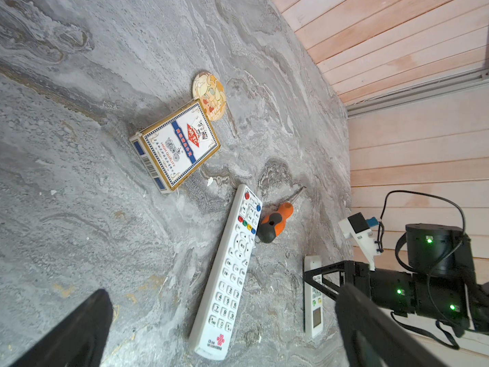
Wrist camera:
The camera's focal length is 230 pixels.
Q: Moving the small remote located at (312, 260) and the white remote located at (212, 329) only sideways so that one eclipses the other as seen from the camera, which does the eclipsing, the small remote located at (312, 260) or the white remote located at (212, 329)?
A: the white remote
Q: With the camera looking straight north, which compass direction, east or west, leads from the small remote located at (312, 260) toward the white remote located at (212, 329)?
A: west
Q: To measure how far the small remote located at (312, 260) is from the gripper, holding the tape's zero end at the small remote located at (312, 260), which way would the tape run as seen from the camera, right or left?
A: left
